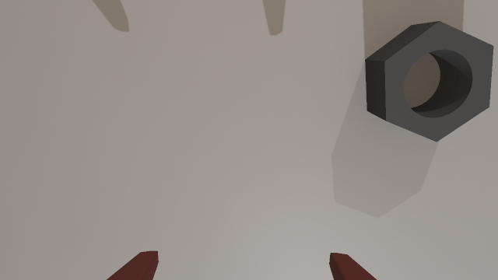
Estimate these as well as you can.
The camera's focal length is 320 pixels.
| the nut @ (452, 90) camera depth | 13 cm |
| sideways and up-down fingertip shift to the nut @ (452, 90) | right 8 cm and up 4 cm |
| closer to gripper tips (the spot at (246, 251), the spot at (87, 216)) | the spot at (246, 251) |
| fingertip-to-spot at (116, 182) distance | 8 cm |
